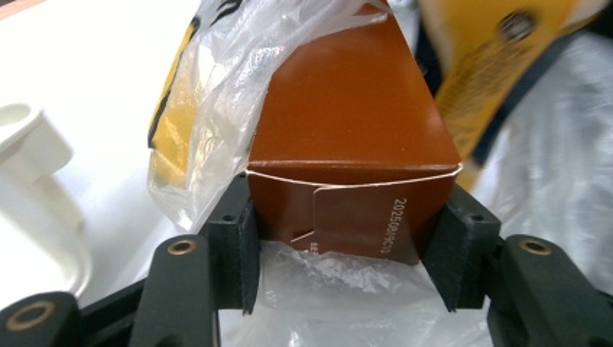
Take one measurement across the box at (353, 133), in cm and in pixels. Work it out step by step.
Actual size ≈ 4.8 cm
Edge pixels: (259, 122), (452, 146)
Apparent size = √((452 - 259)² + (146 - 122)²) = 194 px
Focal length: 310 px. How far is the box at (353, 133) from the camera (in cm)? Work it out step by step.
Distance = focal length × actual size / apparent size = 310 × 4.8 / 194 = 7.7 cm
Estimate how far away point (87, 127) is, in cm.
22.5
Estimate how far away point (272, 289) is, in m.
0.092
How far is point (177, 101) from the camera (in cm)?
12.2
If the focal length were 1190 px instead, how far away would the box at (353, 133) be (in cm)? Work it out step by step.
Distance = focal length × actual size / apparent size = 1190 × 4.8 / 194 = 29.4 cm
